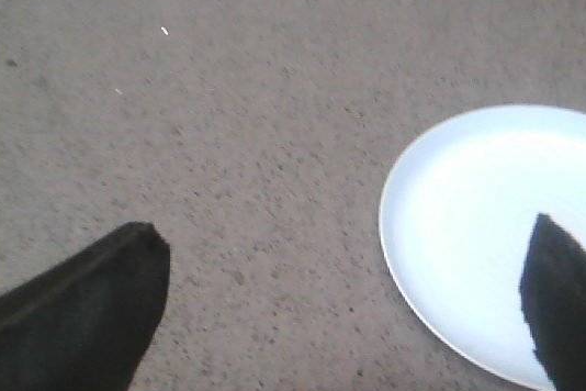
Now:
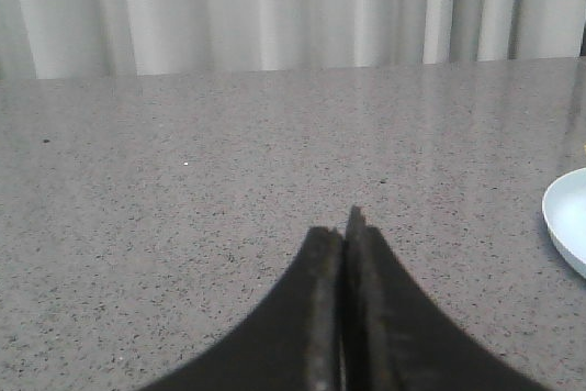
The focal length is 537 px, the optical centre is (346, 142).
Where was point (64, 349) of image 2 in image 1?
out of view
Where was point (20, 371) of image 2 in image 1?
out of view
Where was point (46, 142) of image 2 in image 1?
[12, 65]
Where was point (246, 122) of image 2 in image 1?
[259, 32]
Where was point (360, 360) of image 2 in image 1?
on the gripper
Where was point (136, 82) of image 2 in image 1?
out of view
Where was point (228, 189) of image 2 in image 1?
[238, 159]
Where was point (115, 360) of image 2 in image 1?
out of view
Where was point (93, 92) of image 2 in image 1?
out of view
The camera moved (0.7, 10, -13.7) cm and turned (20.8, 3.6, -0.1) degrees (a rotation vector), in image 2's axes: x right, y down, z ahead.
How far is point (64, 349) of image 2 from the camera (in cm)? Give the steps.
Match in image 1: out of view, so can't triangulate
Estimated depth ≈ 31.2 cm
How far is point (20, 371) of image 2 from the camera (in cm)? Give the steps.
Match in image 1: out of view, so can't triangulate
Estimated depth ≈ 29.8 cm
